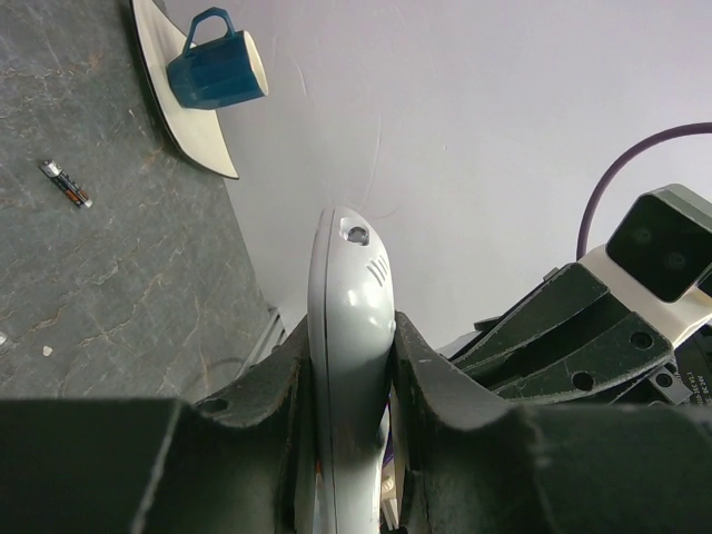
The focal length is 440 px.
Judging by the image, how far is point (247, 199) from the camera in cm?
73.9

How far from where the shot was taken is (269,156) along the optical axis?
72.6 centimetres

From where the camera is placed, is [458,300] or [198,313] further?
[458,300]

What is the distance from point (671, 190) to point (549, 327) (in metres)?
0.089

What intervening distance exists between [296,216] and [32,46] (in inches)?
17.74

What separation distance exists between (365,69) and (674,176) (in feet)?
1.846

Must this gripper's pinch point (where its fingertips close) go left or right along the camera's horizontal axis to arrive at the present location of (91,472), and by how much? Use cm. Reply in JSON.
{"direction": "left", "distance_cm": 1.7}

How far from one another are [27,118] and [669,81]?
864 millimetres

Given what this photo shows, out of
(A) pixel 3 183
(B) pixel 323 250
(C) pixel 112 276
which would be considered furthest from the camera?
(C) pixel 112 276

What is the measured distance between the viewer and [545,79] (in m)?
0.707

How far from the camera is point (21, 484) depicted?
0.100 feet

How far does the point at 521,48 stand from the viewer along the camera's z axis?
0.695 m

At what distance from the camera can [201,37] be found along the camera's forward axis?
0.680 m

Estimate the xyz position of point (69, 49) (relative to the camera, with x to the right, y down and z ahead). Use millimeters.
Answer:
(-256, -191, 377)

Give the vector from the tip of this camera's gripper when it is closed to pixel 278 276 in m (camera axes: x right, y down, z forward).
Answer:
(-0.148, -0.004, 0.630)

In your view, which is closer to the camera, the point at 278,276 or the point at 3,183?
the point at 3,183

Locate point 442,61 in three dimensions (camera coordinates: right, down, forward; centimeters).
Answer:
(12.8, -33.3, 70.1)

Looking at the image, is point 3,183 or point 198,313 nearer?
point 3,183

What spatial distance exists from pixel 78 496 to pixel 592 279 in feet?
0.713

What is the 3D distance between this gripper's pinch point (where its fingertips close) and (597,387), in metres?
0.104

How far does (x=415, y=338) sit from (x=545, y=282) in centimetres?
11.8

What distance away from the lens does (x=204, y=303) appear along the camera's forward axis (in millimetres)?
512

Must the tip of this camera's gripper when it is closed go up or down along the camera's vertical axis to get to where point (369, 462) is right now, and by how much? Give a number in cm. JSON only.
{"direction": "down", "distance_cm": 3.3}

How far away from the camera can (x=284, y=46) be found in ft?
2.257

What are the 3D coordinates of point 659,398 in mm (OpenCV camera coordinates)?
(131, 58, 190)

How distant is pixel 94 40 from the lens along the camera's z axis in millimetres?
420

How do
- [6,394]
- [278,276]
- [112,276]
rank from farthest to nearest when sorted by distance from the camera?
1. [278,276]
2. [112,276]
3. [6,394]
